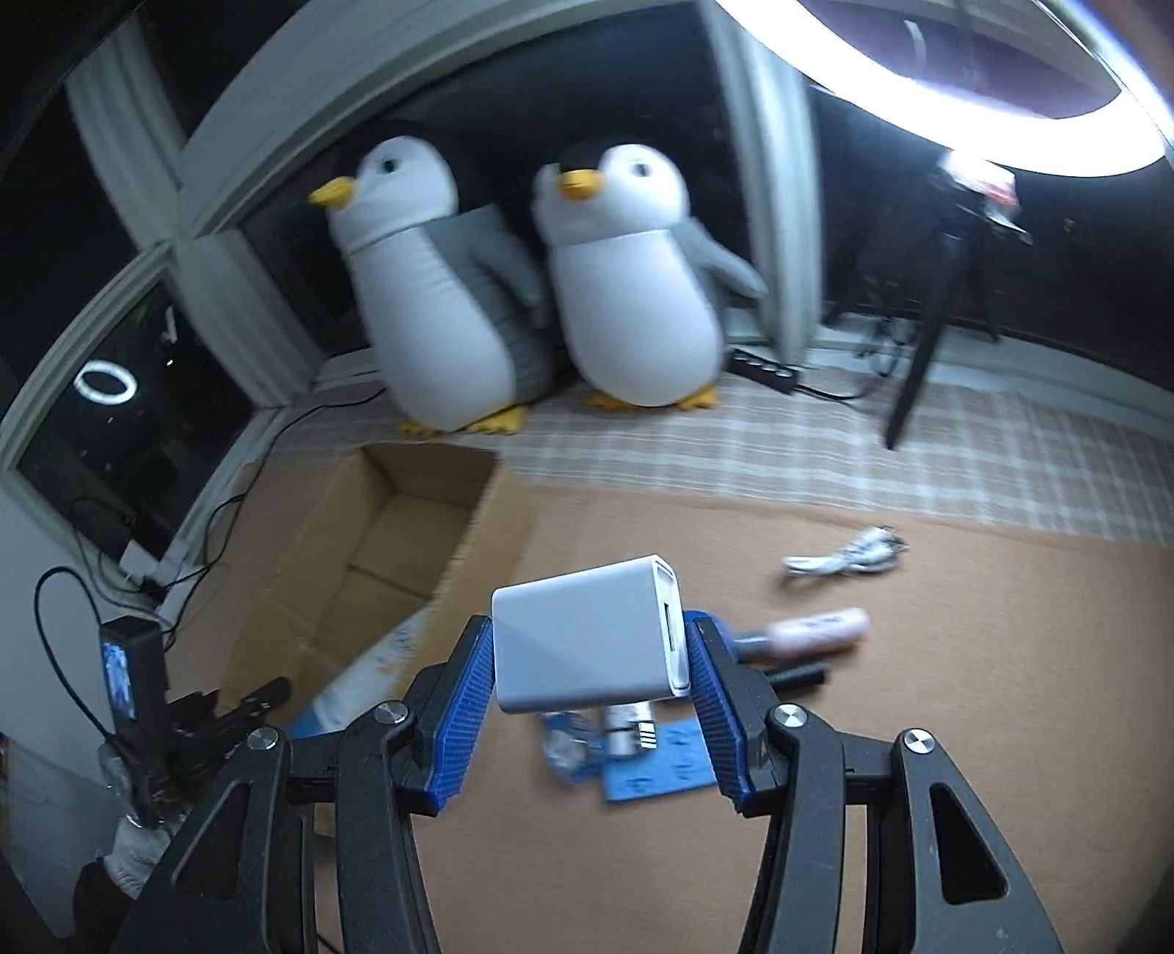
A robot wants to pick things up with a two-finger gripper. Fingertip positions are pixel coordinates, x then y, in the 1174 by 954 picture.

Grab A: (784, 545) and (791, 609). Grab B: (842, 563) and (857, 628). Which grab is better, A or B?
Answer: A

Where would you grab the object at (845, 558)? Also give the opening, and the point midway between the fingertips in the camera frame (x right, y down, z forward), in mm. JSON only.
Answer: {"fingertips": [[827, 527], [847, 605]], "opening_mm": 54, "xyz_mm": [146, 32, 239]}

